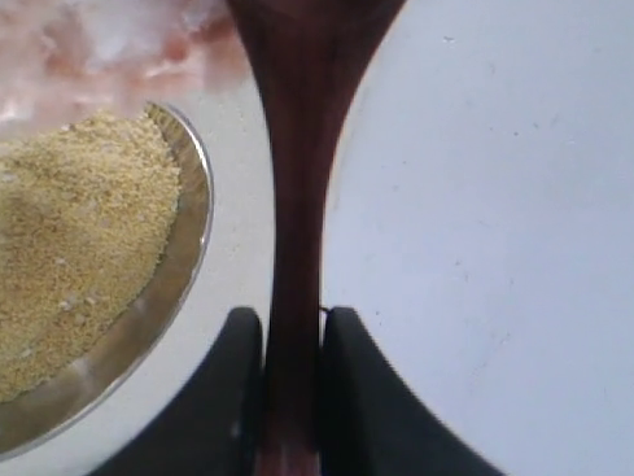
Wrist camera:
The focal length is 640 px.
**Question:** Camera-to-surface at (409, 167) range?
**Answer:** 45.3 centimeters from the camera.

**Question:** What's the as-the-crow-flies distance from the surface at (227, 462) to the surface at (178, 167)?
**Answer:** Looks like 19.1 centimeters.

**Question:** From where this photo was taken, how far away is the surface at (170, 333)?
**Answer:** I'd say 39.3 centimeters.

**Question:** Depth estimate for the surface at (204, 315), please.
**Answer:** It's 41.5 centimeters away.

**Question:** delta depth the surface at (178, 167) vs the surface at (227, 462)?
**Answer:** The surface at (178, 167) is 17.8 centimeters farther back.

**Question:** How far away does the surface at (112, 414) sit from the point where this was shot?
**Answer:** The surface at (112, 414) sits about 38.0 centimeters away.

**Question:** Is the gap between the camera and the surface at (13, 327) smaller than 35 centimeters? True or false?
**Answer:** True

